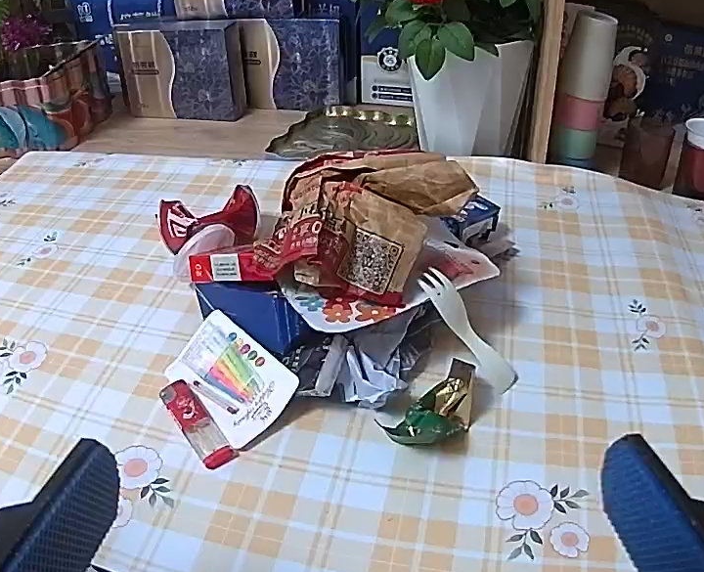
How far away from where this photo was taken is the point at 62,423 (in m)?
0.424

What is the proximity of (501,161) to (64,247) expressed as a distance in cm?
53.5

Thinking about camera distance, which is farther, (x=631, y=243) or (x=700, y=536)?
(x=631, y=243)

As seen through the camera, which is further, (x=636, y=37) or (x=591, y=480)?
(x=636, y=37)

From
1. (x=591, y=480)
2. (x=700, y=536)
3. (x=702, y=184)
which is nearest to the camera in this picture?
(x=700, y=536)

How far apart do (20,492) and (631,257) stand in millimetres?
607

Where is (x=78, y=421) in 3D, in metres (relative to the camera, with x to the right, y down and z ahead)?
(-0.213, 0.106, 0.427)

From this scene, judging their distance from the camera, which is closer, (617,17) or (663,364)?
(663,364)

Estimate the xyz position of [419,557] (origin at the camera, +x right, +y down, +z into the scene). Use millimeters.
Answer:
(41, 167, 343)

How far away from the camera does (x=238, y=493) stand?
1.253ft

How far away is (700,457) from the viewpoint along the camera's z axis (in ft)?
1.269

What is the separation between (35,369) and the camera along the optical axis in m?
0.471

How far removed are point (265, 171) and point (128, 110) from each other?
0.466m

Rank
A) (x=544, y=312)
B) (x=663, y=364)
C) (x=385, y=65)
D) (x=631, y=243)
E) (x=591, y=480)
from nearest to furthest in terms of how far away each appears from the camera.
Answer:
(x=591, y=480)
(x=663, y=364)
(x=544, y=312)
(x=631, y=243)
(x=385, y=65)

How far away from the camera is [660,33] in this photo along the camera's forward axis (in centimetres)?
77.2

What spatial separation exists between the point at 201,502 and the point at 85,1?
1.040 meters

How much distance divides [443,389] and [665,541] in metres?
0.340

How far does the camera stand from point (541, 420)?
0.427 meters

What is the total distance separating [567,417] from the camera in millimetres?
429

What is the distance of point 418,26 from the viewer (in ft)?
2.057

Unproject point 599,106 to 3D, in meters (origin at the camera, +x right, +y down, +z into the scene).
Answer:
(0.318, -0.231, 0.704)

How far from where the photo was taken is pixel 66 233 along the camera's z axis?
645 mm

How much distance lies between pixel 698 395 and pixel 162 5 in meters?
1.035
